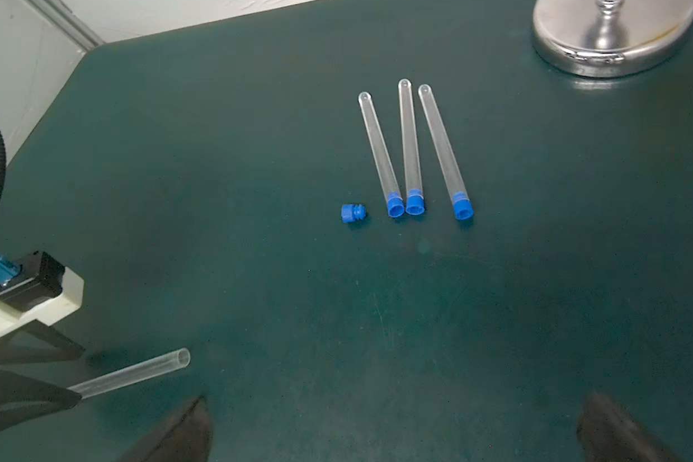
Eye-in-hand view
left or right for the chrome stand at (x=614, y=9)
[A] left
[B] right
[B]
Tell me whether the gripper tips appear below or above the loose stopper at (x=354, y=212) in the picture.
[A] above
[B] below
[B]
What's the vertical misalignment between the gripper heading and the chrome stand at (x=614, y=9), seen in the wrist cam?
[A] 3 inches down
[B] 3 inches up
[B]
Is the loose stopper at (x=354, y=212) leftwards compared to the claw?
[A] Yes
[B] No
[A]
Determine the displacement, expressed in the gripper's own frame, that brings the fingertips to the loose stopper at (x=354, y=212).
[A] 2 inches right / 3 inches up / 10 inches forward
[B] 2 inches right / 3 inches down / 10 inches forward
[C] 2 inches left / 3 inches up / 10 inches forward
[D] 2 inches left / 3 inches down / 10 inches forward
[D]
